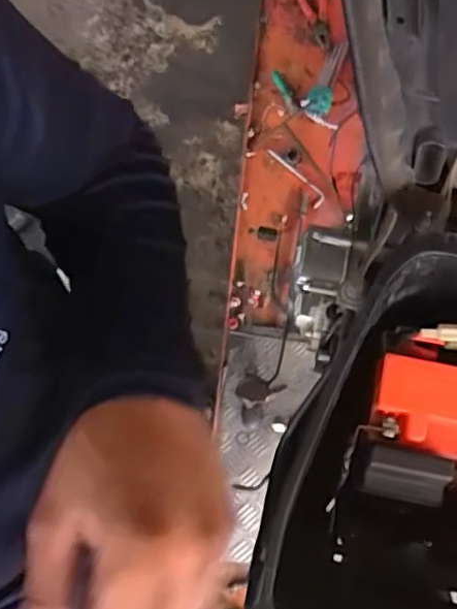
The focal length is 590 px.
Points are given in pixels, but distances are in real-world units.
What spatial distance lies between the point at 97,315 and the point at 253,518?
77.4 centimetres

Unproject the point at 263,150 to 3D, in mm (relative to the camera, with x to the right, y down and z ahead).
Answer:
(75, -302, 1166)

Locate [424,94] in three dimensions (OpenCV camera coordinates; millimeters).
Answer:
(124, -132, 360)

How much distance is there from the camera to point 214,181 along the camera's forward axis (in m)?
1.604

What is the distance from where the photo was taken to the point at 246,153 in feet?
3.847

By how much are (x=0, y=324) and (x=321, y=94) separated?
3.259ft

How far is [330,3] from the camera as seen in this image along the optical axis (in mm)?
1201

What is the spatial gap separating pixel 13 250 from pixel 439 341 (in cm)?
27.4

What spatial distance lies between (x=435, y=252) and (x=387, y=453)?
136 mm

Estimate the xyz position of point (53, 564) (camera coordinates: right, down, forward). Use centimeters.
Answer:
(-7.1, 10.7, 25.5)

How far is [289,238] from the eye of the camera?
108.2 centimetres

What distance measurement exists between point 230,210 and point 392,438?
127.2 centimetres

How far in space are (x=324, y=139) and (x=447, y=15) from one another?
2.851 ft

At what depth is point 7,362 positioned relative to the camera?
29.7 centimetres

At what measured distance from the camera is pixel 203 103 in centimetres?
166.4

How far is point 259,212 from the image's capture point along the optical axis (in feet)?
3.726

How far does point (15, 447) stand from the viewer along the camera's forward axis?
0.339 meters

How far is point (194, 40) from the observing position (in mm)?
1690
